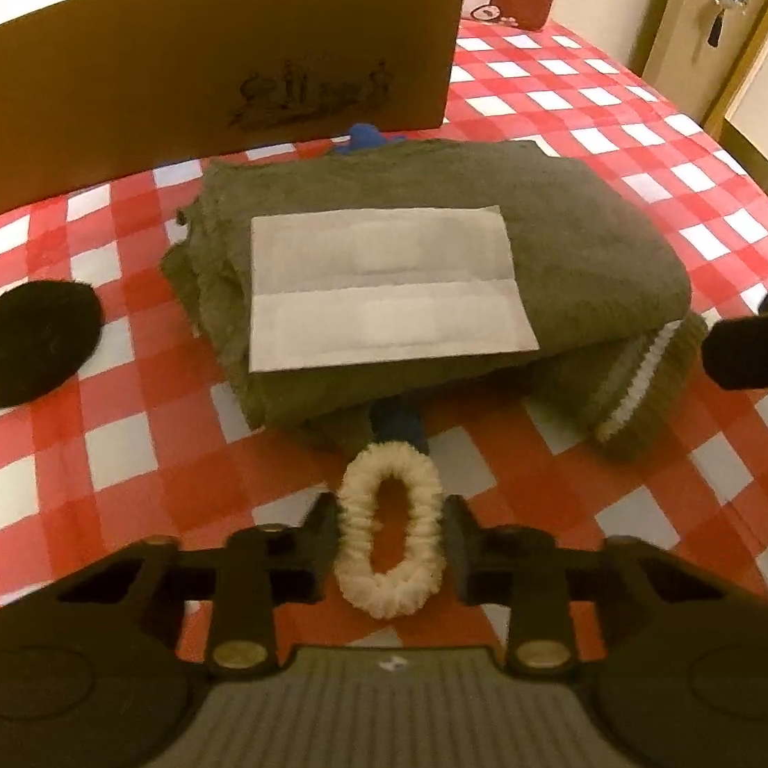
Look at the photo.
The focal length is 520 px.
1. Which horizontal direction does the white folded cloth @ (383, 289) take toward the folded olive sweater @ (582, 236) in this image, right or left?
right
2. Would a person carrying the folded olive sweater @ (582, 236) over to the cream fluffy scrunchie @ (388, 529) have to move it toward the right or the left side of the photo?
left
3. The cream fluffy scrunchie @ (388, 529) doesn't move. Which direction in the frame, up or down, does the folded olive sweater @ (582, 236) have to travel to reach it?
down
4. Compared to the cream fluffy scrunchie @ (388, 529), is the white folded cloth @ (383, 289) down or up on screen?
up
